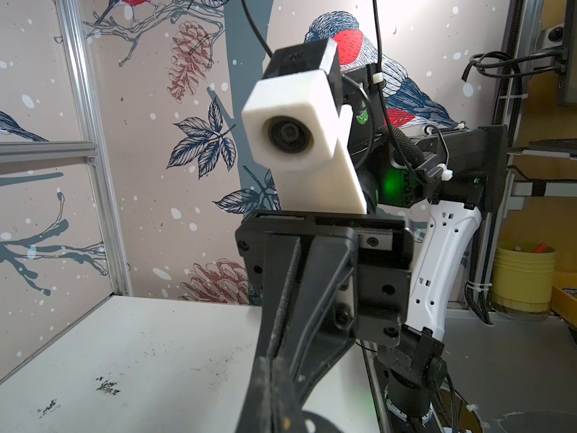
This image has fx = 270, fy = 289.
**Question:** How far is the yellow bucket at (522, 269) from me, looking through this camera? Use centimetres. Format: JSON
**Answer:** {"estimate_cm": 60.0}

